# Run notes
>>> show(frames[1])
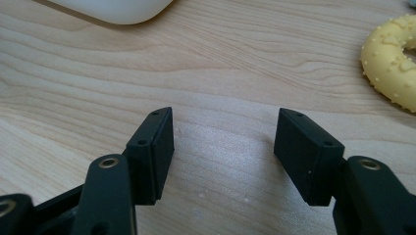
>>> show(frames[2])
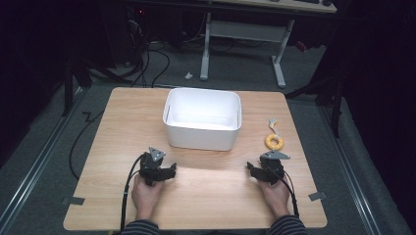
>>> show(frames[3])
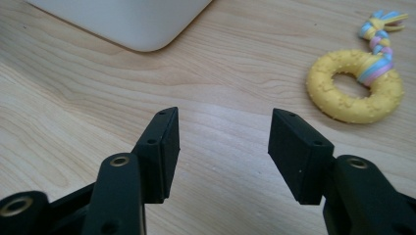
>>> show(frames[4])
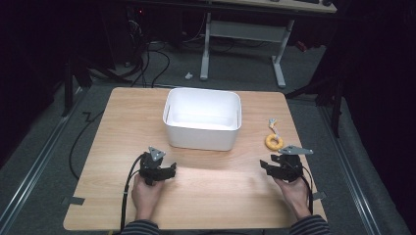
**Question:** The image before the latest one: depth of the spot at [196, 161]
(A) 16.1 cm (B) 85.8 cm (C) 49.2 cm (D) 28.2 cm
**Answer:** A

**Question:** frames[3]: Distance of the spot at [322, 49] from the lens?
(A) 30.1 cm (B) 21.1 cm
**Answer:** B

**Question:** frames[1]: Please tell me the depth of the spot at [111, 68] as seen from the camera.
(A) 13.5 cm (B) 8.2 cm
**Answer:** A

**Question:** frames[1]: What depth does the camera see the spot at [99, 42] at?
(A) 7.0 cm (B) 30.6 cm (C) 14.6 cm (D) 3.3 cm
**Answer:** C

